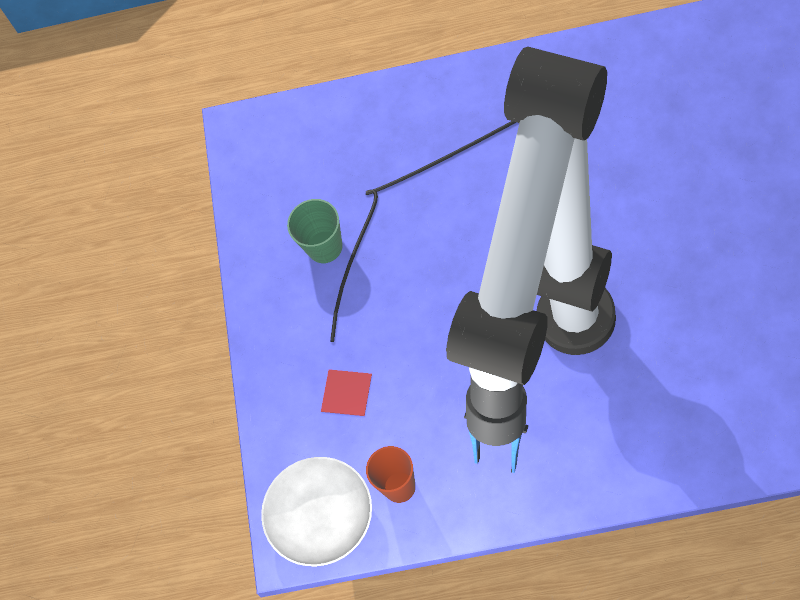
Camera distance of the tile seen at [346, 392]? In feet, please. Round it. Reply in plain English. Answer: The camera sees the tile seen at [346, 392] at a depth of 9 feet.
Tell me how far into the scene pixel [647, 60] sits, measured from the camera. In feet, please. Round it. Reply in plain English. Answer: Judging by eye, pixel [647, 60] is 9 feet from the camera.
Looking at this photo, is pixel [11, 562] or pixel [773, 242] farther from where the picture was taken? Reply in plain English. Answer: When pixel [11, 562] and pixel [773, 242] are compared by camera distance, the farther is pixel [11, 562].
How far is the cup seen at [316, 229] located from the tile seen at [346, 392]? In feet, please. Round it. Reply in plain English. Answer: distance from the cup seen at [316, 229] to the tile seen at [346, 392] is roughly 1 foot
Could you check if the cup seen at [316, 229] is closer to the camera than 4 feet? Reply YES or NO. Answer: NO.
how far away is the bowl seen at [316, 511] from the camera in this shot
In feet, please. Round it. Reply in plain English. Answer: The bowl seen at [316, 511] has a depth from the camera of 8 feet.
